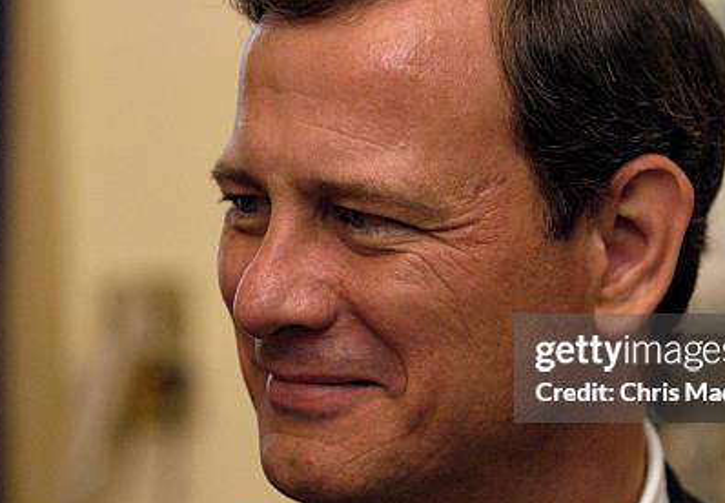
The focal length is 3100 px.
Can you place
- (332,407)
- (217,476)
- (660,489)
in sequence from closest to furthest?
(332,407)
(660,489)
(217,476)

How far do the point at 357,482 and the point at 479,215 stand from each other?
0.86 ft

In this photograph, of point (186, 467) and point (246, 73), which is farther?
point (186, 467)

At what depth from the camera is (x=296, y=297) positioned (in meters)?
2.57

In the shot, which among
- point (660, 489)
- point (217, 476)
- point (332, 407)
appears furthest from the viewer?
point (217, 476)

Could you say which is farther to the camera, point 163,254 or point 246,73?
point 163,254

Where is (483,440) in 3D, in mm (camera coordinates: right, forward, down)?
(106, 2712, 165)

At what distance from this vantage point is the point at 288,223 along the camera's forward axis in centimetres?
262

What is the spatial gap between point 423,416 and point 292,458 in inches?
4.6

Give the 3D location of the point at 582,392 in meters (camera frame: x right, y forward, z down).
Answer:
(0.21, 2.91, 0.13)

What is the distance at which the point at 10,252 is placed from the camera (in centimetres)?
486

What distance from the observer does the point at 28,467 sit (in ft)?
18.0

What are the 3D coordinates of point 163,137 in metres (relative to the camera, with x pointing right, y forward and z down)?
(-0.36, 5.62, -0.21)

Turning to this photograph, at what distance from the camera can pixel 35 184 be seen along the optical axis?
218 inches

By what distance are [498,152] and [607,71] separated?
0.69 feet

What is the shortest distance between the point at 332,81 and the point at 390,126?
0.23 ft

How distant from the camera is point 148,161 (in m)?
5.65

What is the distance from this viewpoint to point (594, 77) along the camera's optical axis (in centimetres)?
284

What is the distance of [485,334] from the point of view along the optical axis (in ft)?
8.83

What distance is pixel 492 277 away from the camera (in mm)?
2706

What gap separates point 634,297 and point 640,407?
0.20 metres

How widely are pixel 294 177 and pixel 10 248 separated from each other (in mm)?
2273

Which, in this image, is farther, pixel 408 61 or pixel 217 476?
pixel 217 476
